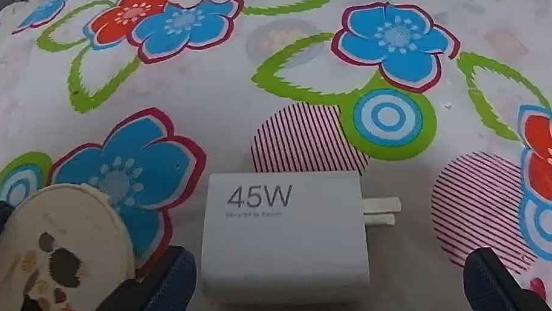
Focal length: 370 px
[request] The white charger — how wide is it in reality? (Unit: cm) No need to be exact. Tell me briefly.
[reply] Close to 5 centimetres.
